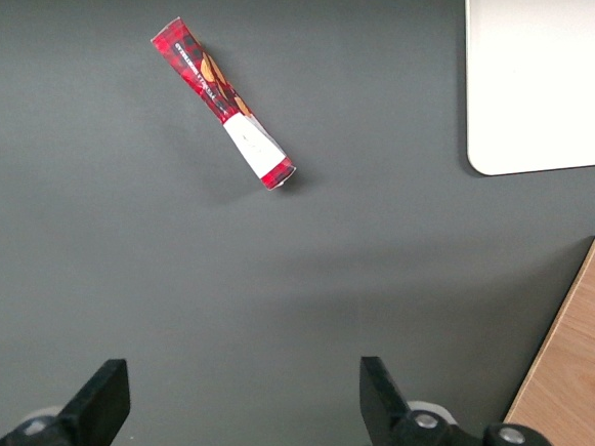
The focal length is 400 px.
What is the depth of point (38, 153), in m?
0.549
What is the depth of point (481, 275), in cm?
58.5
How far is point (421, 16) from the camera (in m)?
0.518
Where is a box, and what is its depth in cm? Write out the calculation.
Pixel: (224, 104)
Edge pixels: (164, 28), (284, 182)
Size in the image = √((284 − 164)² + (182 − 28)²) = 195 px
True size ≈ 21.3 cm
Distance = focal length × true size / size in the image = 400 × 21.3 / 195 = 43.7 cm
